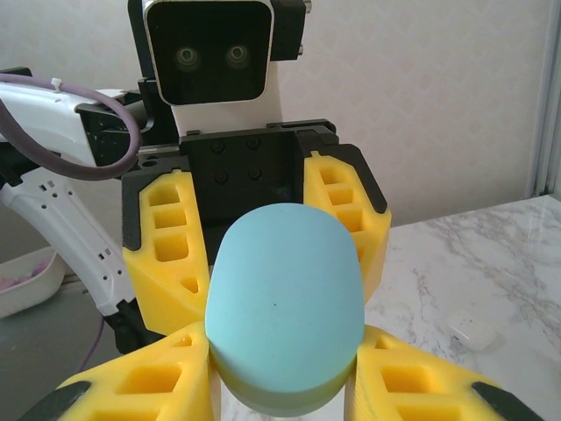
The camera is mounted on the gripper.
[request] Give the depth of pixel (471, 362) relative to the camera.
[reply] 0.427 m
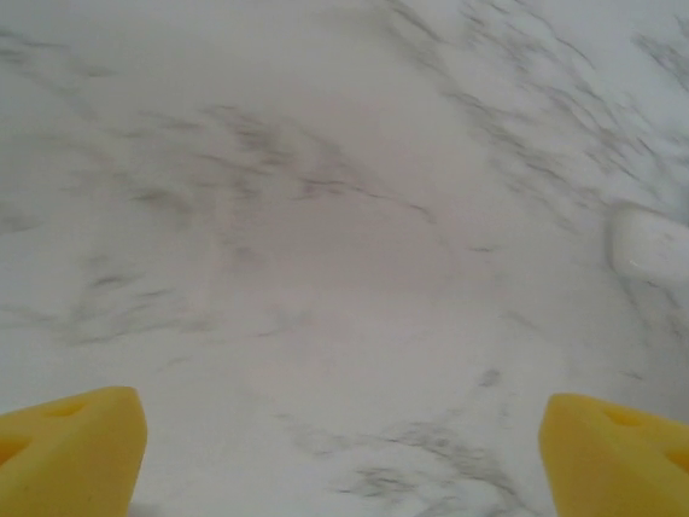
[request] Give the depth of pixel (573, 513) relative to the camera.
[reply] 0.081 m
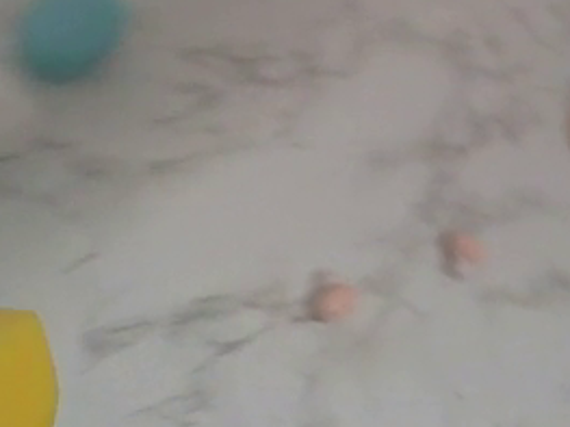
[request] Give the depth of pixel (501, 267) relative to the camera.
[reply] 0.499 m
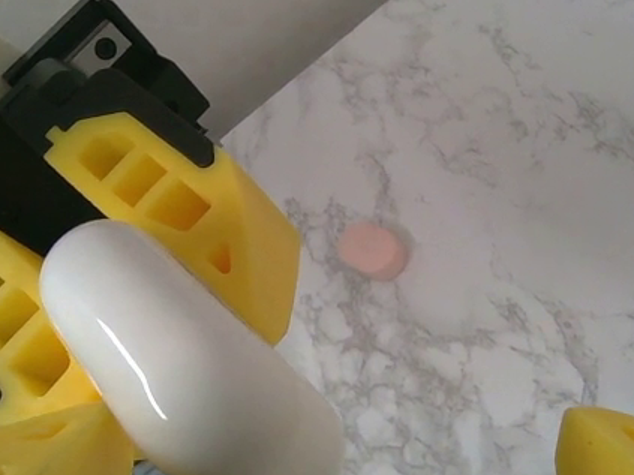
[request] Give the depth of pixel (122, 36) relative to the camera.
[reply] 0.164 m
